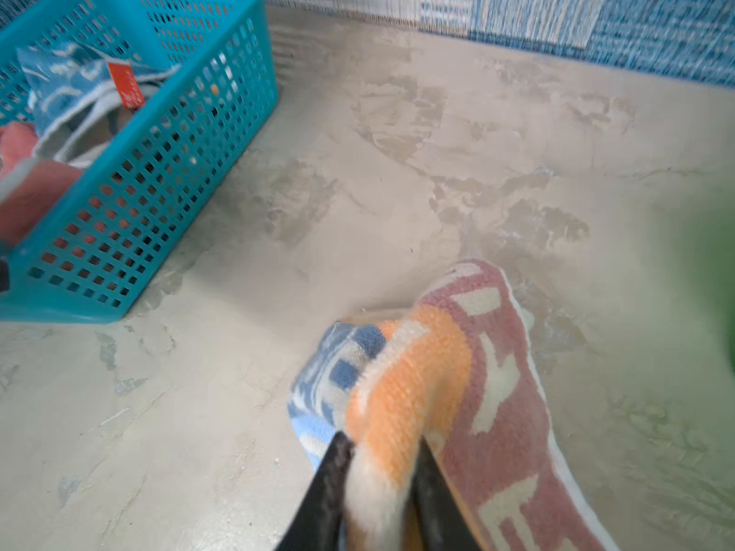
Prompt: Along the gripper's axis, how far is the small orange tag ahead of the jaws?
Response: 22.1 cm.

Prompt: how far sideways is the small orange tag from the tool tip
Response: Left: 19.4 cm.

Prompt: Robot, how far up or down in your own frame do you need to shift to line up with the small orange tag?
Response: Up: 10.9 cm.

